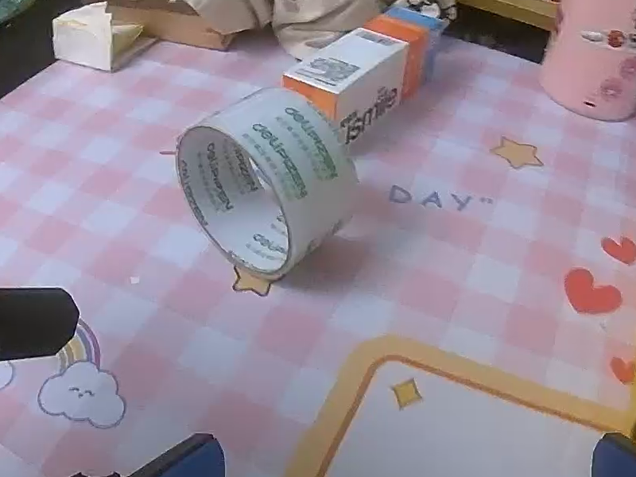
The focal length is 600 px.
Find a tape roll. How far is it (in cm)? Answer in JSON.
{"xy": [263, 157], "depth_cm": 23.8}
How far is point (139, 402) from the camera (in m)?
0.241
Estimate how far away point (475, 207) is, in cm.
35.5
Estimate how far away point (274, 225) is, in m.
0.319
